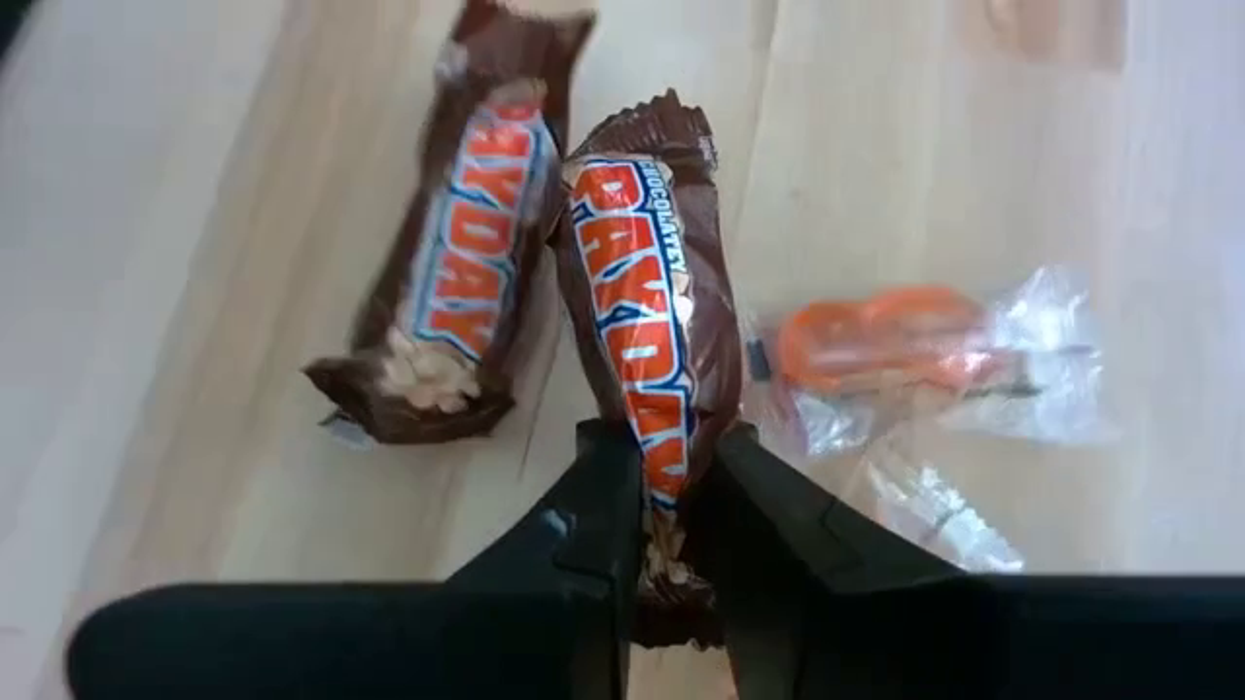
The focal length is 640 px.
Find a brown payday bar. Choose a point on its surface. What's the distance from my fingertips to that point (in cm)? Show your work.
Where the fingertips would meet: pixel (681, 455), depth ≈ 10.9 cm
Brown payday bar: pixel (642, 263), depth ≈ 9.8 cm
Forward = object depth - fingertip depth = 9.8 - 10.9 = -1.1 cm
Right of the fingertips ≈ -0.7 cm
Down from the fingertips ≈ -3.1 cm
Distance = sqrt(forward^2 + right^2 + down^2) = sqrt((-1.1)^2 + (-0.7)^2 + (-3.1)^2) = 3.4 cm
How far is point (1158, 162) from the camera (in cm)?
14.9
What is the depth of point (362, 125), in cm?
15.2
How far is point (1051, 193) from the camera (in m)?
0.15
